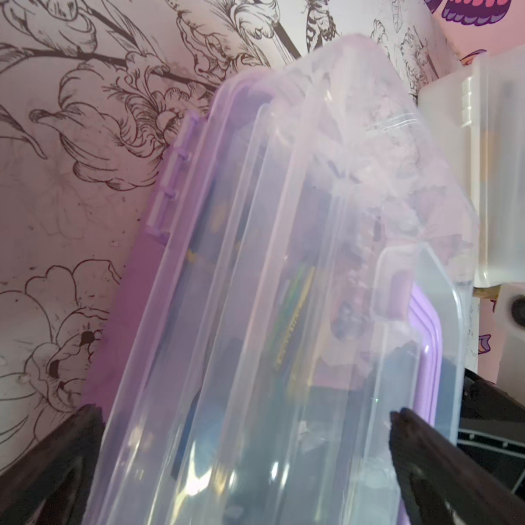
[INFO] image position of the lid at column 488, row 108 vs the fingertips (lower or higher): higher
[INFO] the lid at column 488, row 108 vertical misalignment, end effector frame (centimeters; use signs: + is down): -7.8
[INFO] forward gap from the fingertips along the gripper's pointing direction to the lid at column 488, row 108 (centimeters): 32.5
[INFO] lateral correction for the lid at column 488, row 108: right
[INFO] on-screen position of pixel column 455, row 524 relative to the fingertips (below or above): below
